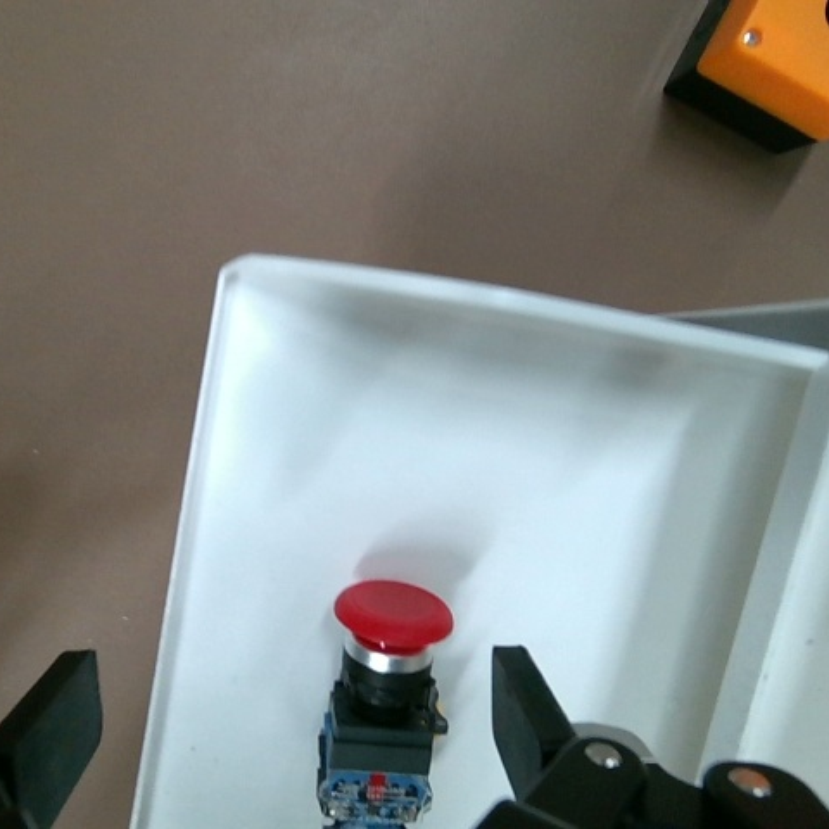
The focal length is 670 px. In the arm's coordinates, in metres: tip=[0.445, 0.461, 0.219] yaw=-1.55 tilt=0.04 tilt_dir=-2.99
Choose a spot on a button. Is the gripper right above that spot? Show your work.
Button: at (387, 702)
Going straight down, the gripper lands at: (304, 565)
Gap right in the picture ≈ 0.026 m
Gap up in the picture ≈ -0.033 m
Picture right, in the arm's axes = (cos(yaw), sin(yaw)) = (cos(-1.55), sin(-1.55)) = (0.021, -1.000)
Picture up, in the arm's axes = (-sin(yaw), cos(yaw)) = (1.000, 0.021)
Move = gap right × picture right + gap up × picture up = 0.026 × (0.021, -1.000) + (-0.033) × (1.000, 0.021) = (-0.032, -0.027) m
Goal = tip + move = (0.445, 0.461) + (-0.032, -0.027) = (0.413, 0.434) m
Length of the move = √((-0.032)² + (-0.027)²) = 0.042 m
Lined up (within 0.02 m)? 0.042 ≥ 0.02, so no
